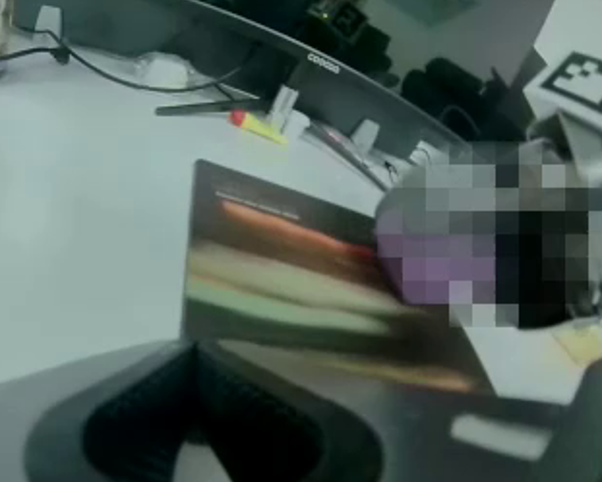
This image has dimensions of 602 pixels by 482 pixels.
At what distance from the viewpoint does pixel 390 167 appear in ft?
1.789

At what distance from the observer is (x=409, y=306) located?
234mm

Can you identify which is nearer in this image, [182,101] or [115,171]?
[115,171]

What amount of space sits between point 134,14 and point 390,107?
38.7cm

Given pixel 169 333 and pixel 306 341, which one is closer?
pixel 169 333

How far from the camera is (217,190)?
0.206 metres

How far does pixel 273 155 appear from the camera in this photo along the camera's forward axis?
1.045 ft

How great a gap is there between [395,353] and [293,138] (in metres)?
0.305

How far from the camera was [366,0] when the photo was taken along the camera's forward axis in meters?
0.286

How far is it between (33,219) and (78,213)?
0.080 ft

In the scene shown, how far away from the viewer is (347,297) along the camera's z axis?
200 mm

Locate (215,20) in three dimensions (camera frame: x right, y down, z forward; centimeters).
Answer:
(-7.4, -23.6, 25.1)

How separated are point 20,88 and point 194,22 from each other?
0.247 m

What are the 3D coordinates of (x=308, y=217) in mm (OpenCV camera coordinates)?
(7, -19, 248)

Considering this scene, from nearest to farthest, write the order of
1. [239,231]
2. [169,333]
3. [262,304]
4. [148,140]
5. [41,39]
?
[169,333] → [262,304] → [239,231] → [148,140] → [41,39]

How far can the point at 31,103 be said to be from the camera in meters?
0.156

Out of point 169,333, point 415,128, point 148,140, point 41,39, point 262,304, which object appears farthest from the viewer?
point 415,128

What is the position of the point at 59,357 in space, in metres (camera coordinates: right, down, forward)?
(-0.083, 0.047, 0.080)

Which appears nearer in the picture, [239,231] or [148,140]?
[239,231]

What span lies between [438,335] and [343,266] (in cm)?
9.2

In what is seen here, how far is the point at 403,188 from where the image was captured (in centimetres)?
22.8

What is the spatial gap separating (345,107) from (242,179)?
1.063ft

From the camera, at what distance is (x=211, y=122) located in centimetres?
30.4
